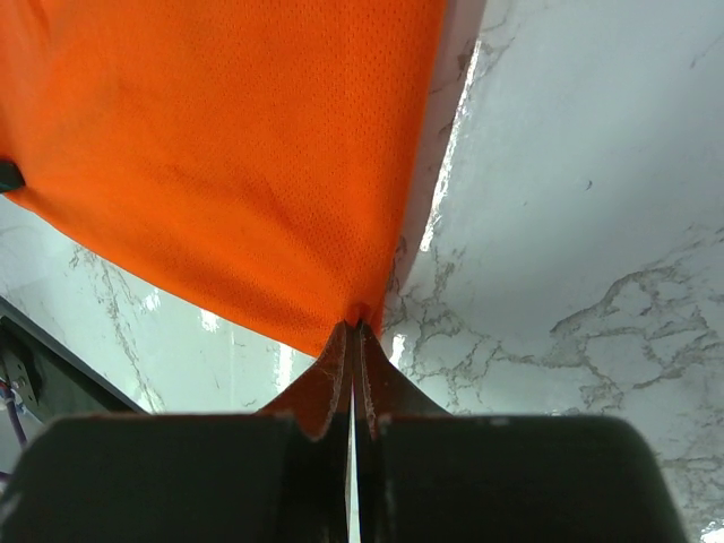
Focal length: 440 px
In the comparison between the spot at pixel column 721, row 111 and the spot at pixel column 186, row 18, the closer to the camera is the spot at pixel column 721, row 111.
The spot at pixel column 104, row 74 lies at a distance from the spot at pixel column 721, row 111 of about 7.6 in.
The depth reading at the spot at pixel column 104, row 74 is 6.7 in.
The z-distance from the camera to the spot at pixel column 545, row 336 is 4.8 in.
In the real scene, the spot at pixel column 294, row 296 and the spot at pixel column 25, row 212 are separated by 9.0 in, point to point.
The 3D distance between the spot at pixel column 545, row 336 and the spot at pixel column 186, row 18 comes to 5.7 in.
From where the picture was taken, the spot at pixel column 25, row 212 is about 11.0 in away.
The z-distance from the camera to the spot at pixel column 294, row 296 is 6.3 in.
